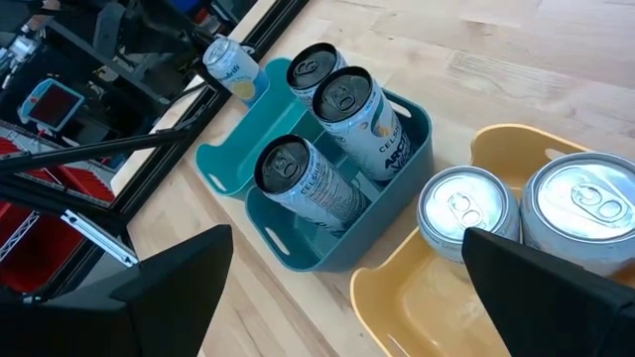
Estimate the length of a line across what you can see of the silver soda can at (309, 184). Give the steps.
Real size ≈ 5.1 cm
Edge pixels: (287, 208), (330, 163)
Apparent size = √((330 − 287)² + (208 − 163)²) = 62 px
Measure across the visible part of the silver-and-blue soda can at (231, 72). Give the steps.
Real size ≈ 6.4 cm
Edge pixels: (222, 84), (248, 55)
Apparent size = √((248 − 222)² + (84 − 55)²) = 39 px
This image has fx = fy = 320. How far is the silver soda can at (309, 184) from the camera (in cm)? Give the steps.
Distance from the camera = focal length × real size / apparent size = 320 × 5.1 / 62 = 26.3 cm
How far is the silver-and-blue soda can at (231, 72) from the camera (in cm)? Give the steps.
Distance from the camera = focal length × real size / apparent size = 320 × 6.4 / 39 = 52.5 cm
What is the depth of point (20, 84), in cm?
220.9
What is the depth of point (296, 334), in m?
0.36
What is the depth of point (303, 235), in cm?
41.0
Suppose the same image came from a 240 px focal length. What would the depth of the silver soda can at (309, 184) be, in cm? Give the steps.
Distance from the camera = focal length × real size / apparent size = 240 × 5.1 / 62 = 19.7 cm
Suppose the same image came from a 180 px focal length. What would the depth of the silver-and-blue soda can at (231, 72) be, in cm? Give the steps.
Distance from the camera = focal length × real size / apparent size = 180 × 6.4 / 39 = 29.5 cm
